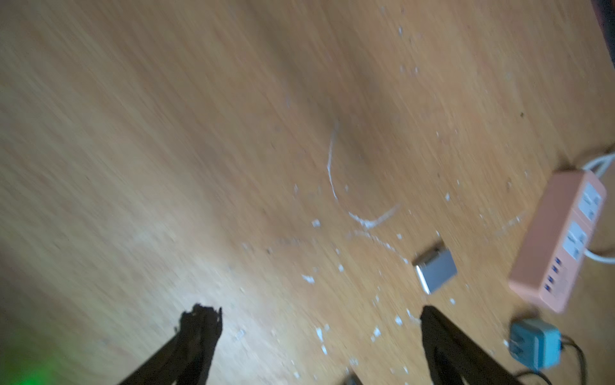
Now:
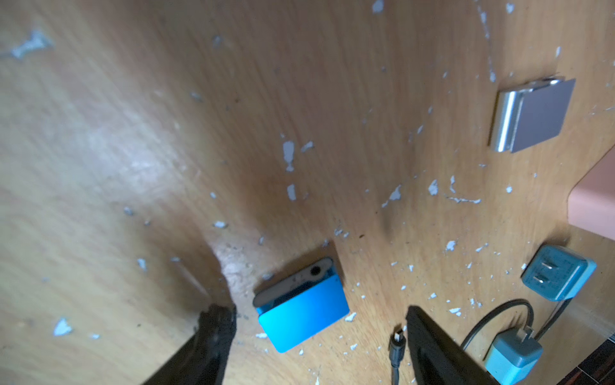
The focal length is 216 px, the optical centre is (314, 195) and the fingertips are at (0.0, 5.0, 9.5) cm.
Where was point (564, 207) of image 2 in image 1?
[510, 292]
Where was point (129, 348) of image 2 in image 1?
out of view
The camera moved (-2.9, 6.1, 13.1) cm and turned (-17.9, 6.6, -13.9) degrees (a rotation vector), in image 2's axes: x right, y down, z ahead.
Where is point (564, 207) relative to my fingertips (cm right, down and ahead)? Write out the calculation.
In image 1: (510, 292)
Lens distortion: small
With the camera's turn undone = (510, 292) rotated by (17.9, -6.6, 13.9) degrees = (436, 248)
Parallax in x = 436 - 564 = -128 px
Pixels from centre = 436 - 314 = 122 px
Depth = (focal length * move right - pixels from centre * move ahead) / parallax = (216 * (-2.9) - 122 * 13.1) / (-128) = (-626.4 - 1598.2) / (-128) = -2224.6 / (-128) = 17.4 cm
Right of the camera = (x - centre x) * depth / focal length = (564 - 314) * 17.4 / 216 = 20.1 cm
Down from the camera = (y - centre y) * depth / focal length = (207 - 195) * 17.4 / 216 = 1.0 cm
Offset = (right, down, depth) - fingertips = (20.1, 1.0, 17.4) - (0.0, 5.0, 9.5) = (20.1, -4.0, 7.9) cm
Is that point where the fingertips would close? no
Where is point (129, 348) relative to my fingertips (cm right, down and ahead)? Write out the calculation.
In image 1: out of view, so can't triangulate
Estimated depth ~ 9.0 cm
Right of the camera ~ -7.8 cm
Down from the camera ~ 6.0 cm
Offset = (right, down, depth) - fingertips = (-7.8, 6.0, 9.0) - (0.0, 5.0, 9.5) = (-7.8, 1.0, -0.5) cm
Is that point where the fingertips would close? no
